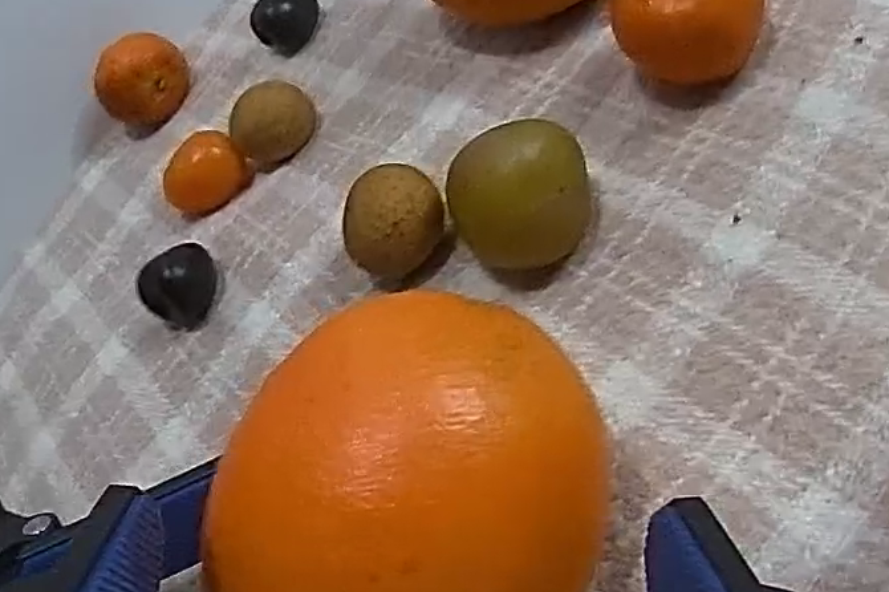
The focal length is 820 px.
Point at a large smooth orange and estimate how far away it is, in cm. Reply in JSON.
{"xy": [409, 498], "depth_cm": 11.0}
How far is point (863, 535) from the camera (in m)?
0.13
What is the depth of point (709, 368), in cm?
16.1
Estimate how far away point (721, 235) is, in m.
0.17
